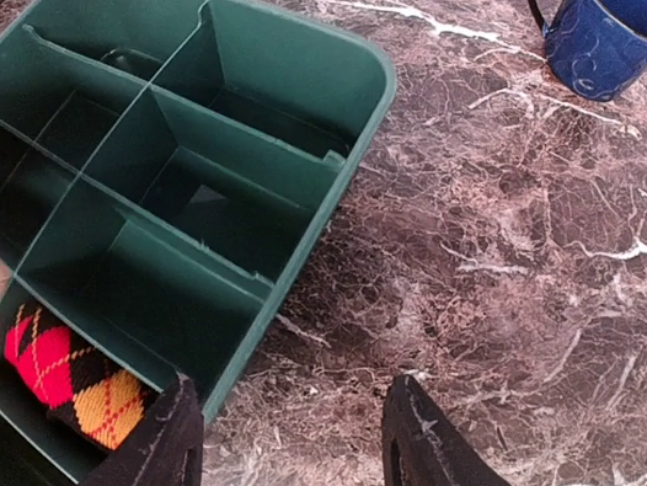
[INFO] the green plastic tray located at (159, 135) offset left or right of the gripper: Left 0.079 meters.
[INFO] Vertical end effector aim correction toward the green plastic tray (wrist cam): Up.
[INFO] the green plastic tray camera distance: 0.240 meters.
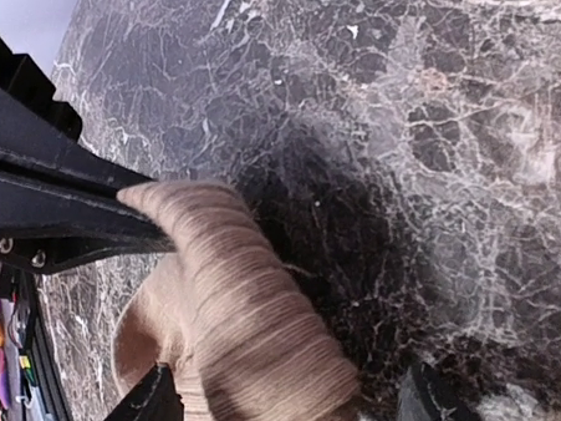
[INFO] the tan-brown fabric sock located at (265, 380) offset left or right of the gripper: Left 0.005 meters.
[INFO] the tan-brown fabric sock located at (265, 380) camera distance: 0.091 meters.
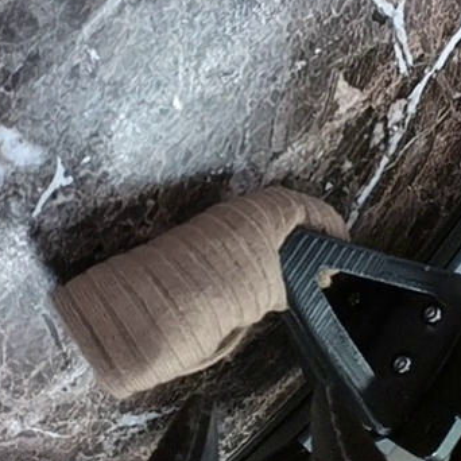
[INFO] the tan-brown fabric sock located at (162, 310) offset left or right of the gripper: Left 0.027 meters.
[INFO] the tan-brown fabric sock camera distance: 0.116 meters.
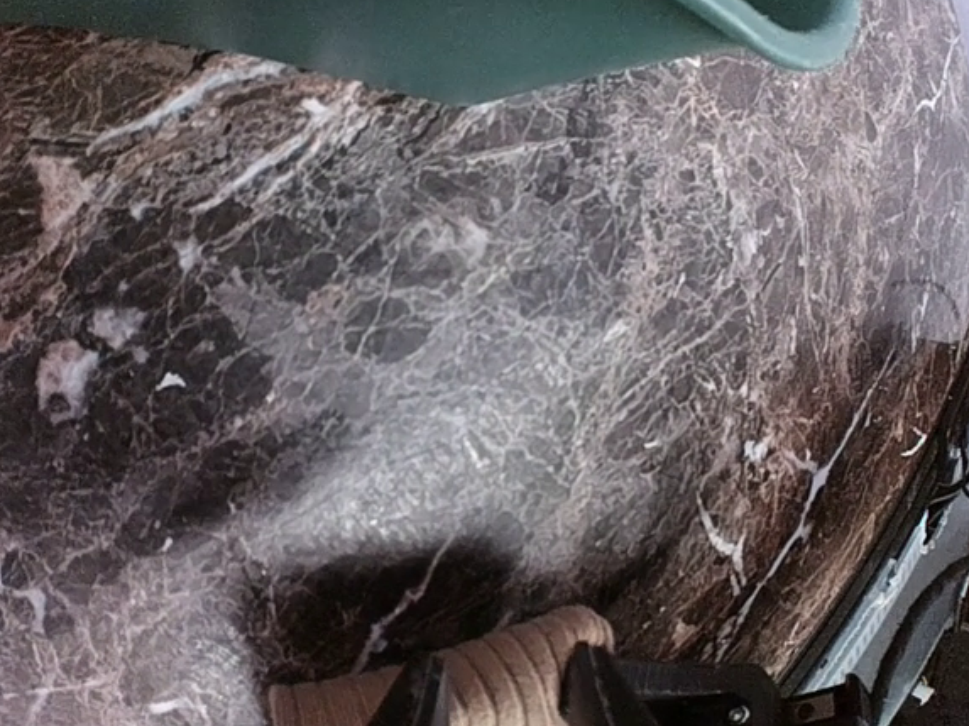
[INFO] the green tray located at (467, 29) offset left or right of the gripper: Left 0.007 meters.
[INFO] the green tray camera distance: 0.076 meters.
